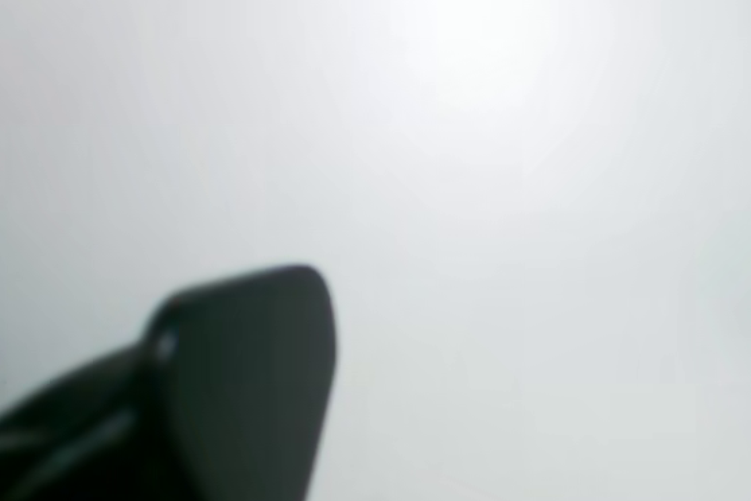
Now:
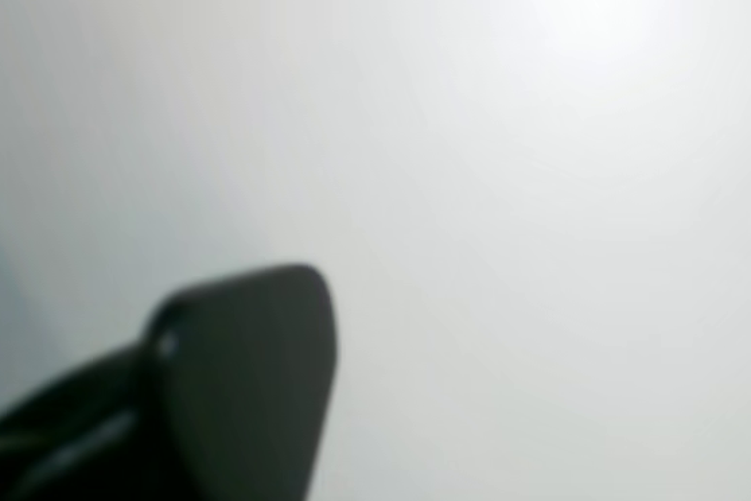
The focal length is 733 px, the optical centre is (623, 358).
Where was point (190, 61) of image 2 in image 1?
out of view
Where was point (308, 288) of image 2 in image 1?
on the gripper
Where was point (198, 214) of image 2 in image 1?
out of view
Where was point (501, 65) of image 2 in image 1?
[273, 194]
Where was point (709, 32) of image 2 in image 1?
[485, 133]
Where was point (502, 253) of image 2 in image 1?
hidden
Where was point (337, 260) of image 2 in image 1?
hidden
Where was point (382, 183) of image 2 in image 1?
hidden
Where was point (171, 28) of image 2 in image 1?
out of view
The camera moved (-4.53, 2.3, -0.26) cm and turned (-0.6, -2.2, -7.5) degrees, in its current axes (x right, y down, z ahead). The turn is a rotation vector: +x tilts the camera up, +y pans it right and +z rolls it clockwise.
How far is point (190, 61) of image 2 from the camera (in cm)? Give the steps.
In image 1: out of view, so can't triangulate
Depth ≈ 19.2 cm
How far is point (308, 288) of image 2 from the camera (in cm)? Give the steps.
In image 1: it moves with the camera, so can't triangulate
Depth ≈ 8.9 cm
